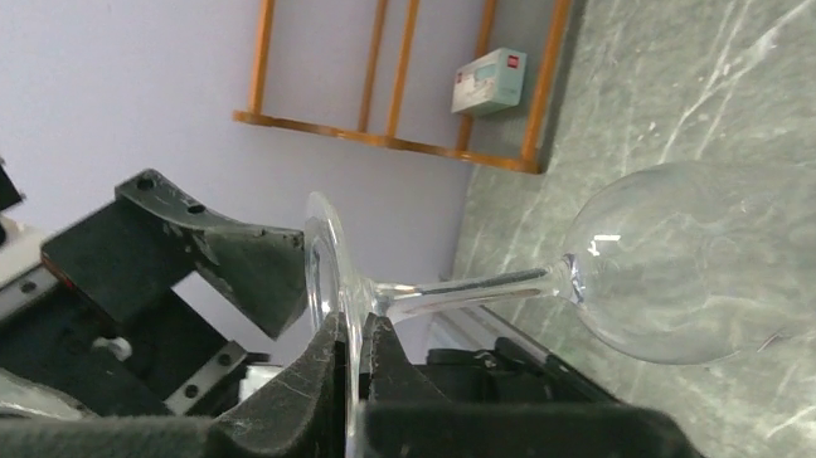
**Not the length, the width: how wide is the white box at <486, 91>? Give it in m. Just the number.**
0.066

